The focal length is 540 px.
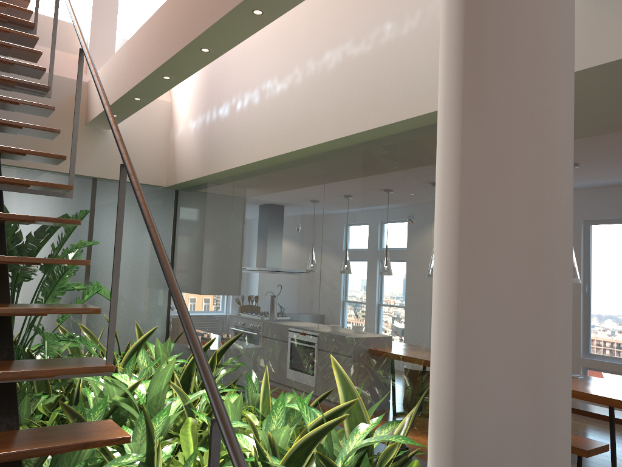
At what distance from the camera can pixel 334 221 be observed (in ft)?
10.6

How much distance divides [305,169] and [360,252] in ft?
2.58

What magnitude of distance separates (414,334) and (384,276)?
356 millimetres

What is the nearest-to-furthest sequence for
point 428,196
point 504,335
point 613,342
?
point 504,335, point 428,196, point 613,342

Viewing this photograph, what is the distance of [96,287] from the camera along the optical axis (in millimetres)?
3540

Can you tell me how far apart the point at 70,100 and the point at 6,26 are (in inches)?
36.6

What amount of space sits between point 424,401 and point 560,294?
1486 mm

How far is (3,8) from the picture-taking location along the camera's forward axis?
3897mm

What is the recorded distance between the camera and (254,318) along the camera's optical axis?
152 inches

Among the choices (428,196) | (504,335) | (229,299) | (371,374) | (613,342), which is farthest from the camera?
(613,342)

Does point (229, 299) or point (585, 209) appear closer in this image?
point (229, 299)

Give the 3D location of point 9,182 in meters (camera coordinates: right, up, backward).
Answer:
(-1.27, 0.21, -2.27)

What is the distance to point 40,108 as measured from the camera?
2.90m

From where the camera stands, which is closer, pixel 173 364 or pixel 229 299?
pixel 173 364

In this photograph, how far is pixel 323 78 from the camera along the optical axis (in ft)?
10.4

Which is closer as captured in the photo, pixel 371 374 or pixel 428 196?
pixel 428 196

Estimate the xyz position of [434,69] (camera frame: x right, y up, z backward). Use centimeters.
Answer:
(57, 75, -247)

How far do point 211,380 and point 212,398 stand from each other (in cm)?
4

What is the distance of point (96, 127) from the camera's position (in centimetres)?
476

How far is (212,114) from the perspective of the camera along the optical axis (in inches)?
173

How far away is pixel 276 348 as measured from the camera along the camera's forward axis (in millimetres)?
3607

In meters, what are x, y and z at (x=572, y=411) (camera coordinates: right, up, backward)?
(2.43, -1.65, -5.00)

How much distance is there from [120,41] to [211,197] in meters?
1.85
